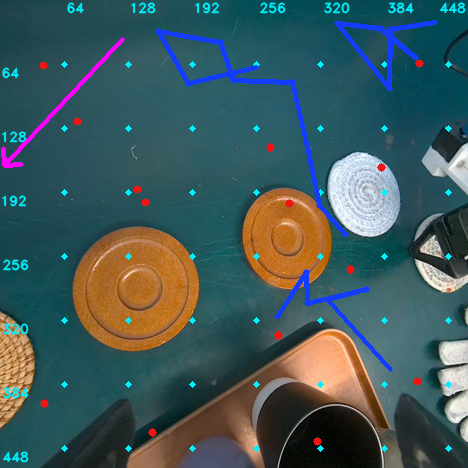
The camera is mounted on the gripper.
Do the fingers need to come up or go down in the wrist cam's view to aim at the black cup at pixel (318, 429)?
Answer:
It's down.
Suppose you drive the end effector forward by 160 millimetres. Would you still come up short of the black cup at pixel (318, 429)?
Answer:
no
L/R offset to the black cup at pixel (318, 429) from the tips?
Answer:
Something like 58 millimetres right.
